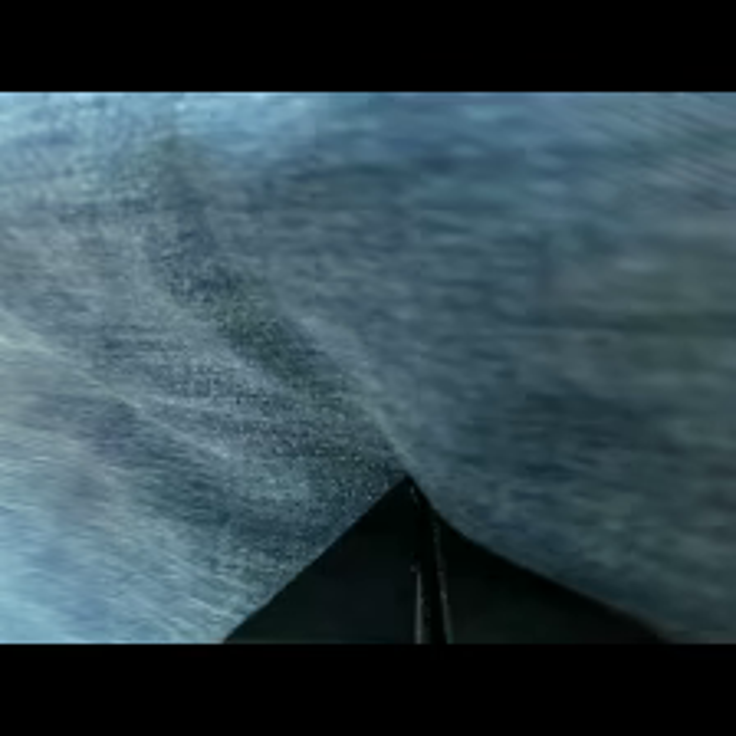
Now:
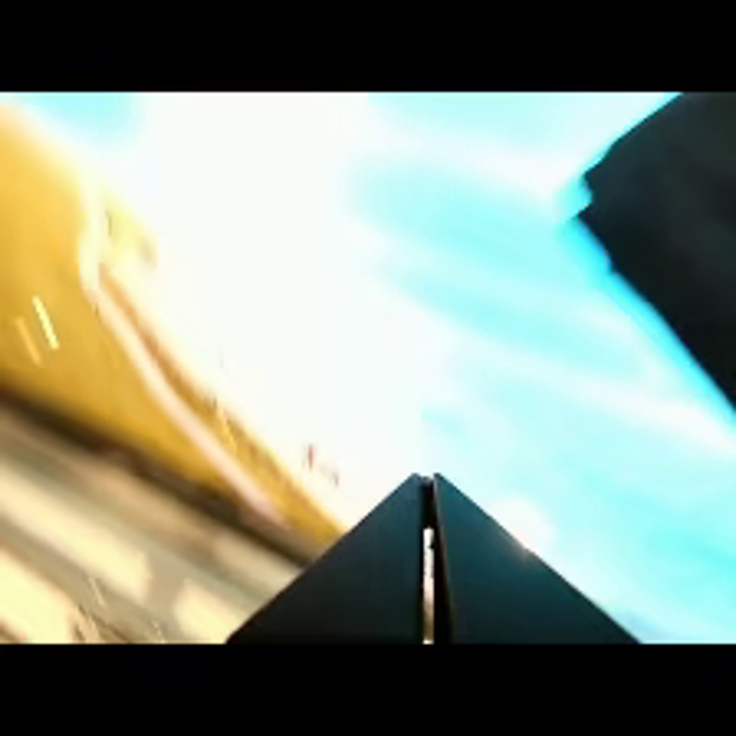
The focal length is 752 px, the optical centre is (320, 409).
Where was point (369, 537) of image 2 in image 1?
on the gripper
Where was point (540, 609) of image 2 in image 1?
on the gripper
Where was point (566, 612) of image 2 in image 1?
on the gripper
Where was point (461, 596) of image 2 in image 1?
on the gripper
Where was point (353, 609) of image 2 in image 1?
on the gripper
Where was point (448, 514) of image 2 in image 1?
on the gripper
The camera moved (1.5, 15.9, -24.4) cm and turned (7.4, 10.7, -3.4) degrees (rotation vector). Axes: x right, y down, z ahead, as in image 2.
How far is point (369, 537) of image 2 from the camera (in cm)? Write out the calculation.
Match in image 1: it moves with the camera, so can't triangulate
Depth ≈ 13.0 cm
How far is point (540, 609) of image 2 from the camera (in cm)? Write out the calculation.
Match in image 1: it moves with the camera, so can't triangulate
Depth ≈ 10.4 cm
